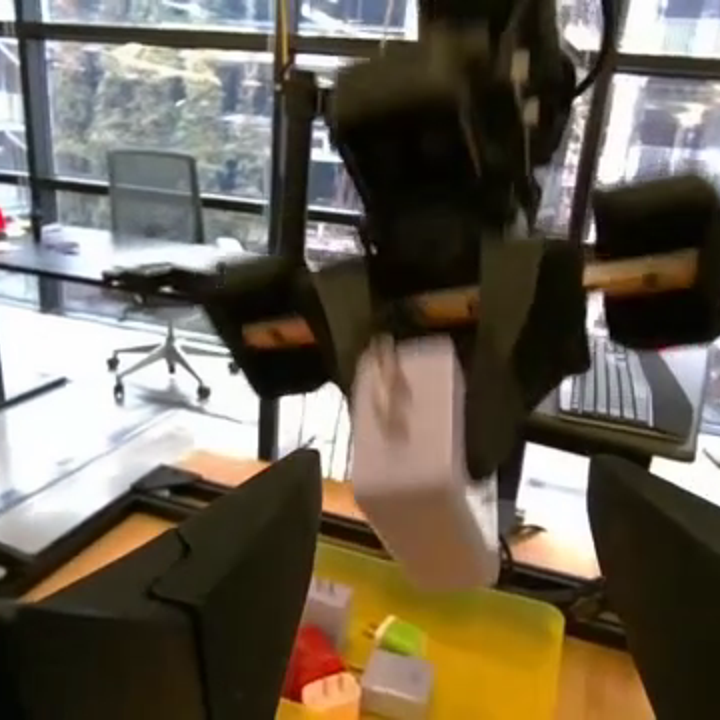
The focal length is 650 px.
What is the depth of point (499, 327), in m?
0.191
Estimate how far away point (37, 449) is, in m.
2.565
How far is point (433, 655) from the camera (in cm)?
58.7
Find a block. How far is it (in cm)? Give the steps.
Position in the image: (417, 451)
Edge pixels: (350, 471), (465, 461)
Size in pixels = sqrt((465 - 350)**2 + (471 - 461)**2) = 115 px
Real size ~ 3.1 cm
Distance from the camera = focal length * real size / size in pixels = 650 * 3.1 / 115 = 17.5 cm
